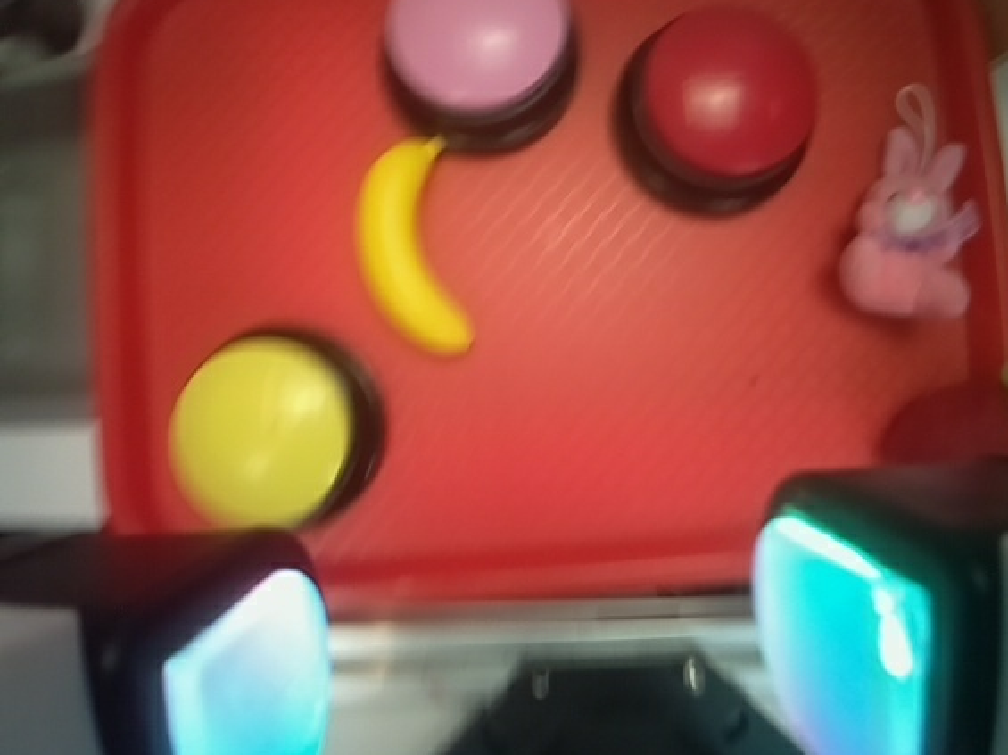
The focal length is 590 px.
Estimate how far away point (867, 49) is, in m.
0.264
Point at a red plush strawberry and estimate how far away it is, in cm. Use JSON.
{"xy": [966, 420], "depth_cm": 23.5}
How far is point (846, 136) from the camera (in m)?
0.262
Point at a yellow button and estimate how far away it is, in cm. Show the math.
Position in the image: (263, 414)
Opposite edges: (170, 431), (352, 431)
Span in the image = 352 - 170 = 182 px
Physical span ≈ 7.1 cm
Depth = focal length * physical span / span in the image = 590 * 7.1 / 182 = 23.0 cm
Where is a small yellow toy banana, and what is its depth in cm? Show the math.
Position in the image: (421, 311)
Opposite edges: (393, 148), (424, 349)
Span in the image = sqrt((424 - 393)^2 + (349 - 148)^2) = 203 px
Physical span ≈ 8.5 cm
Depth = focal length * physical span / span in the image = 590 * 8.5 / 203 = 24.7 cm
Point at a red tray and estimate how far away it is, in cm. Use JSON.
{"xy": [668, 361], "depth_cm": 25.7}
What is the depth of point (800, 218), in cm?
26.0
